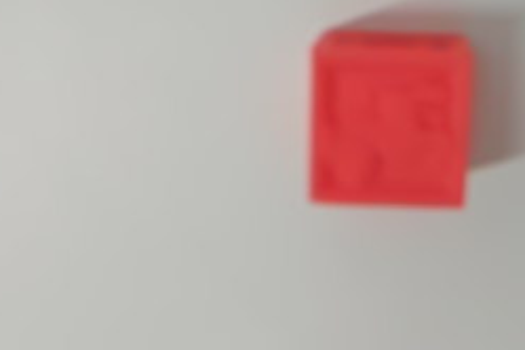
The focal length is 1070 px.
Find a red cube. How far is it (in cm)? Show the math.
Position in the image: (389, 91)
Opposite edges: (388, 202), (394, 34)
Apparent span = √((394 - 388)² + (202 - 34)²) = 168 px
Actual span ≈ 6.0 cm
Distance from the camera = focal length · actual span / apparent span = 1070 · 6.0 / 168 = 38.2 cm
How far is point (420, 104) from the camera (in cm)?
35.7
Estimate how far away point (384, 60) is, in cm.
35.4
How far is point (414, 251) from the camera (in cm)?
42.1
